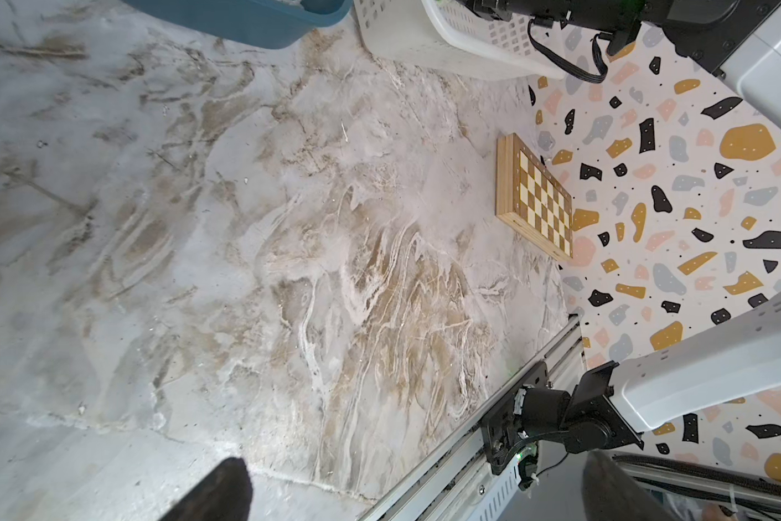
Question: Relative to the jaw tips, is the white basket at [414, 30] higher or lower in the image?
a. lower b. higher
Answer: b

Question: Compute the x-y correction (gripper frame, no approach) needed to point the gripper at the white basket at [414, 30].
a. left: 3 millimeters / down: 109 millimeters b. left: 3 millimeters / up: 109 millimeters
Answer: b

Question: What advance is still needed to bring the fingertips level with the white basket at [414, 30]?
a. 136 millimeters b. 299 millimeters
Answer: b

